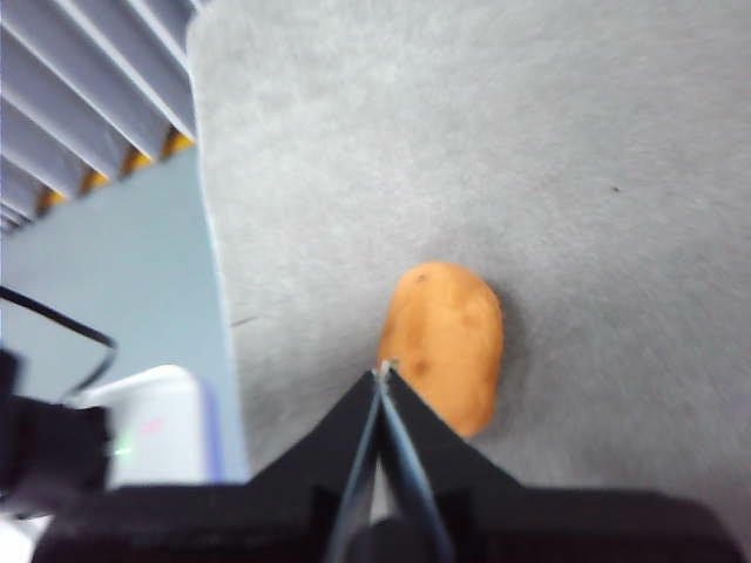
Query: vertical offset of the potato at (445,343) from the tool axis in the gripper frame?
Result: down by 0.040 metres
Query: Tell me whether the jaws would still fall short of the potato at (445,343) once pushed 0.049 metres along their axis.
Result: yes
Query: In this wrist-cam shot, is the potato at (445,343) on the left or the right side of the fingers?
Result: right
